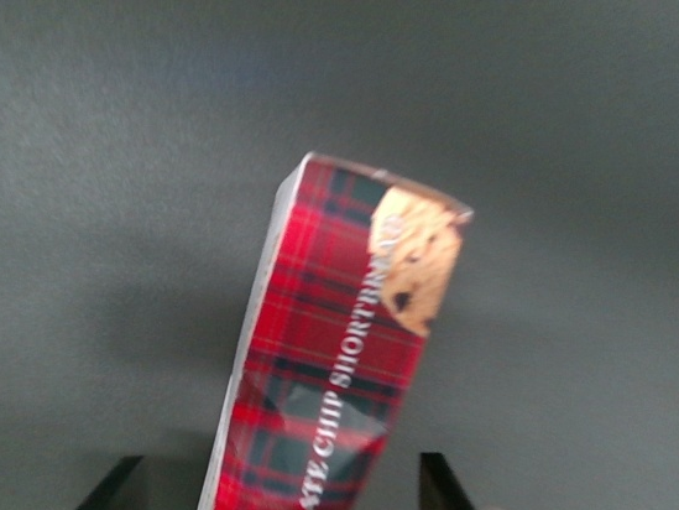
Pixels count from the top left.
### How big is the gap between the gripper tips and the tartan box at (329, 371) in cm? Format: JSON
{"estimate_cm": 3.8}

